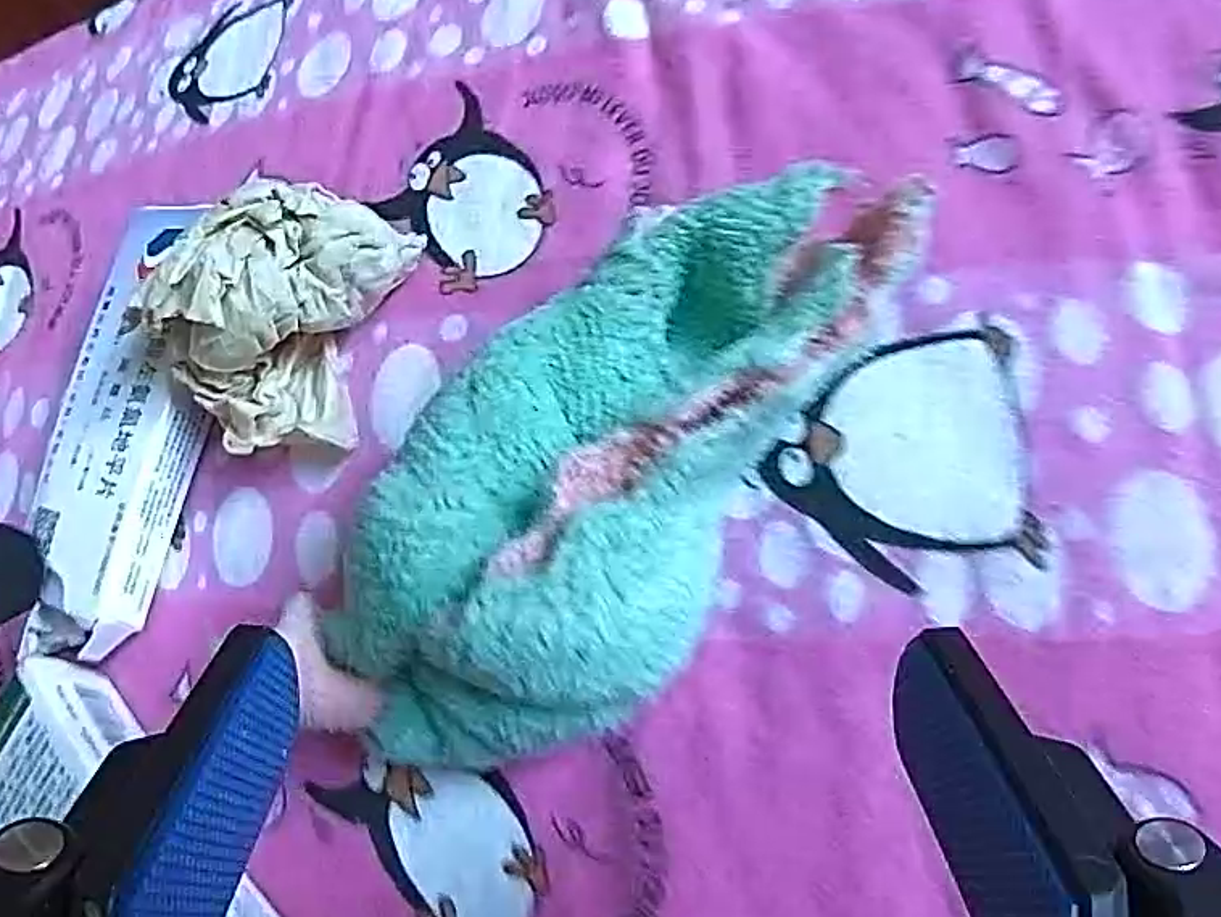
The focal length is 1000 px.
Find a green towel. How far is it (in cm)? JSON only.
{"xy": [540, 535], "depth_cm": 14.3}
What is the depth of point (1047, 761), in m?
0.082
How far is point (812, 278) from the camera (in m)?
0.151
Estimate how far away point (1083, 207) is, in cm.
17.2
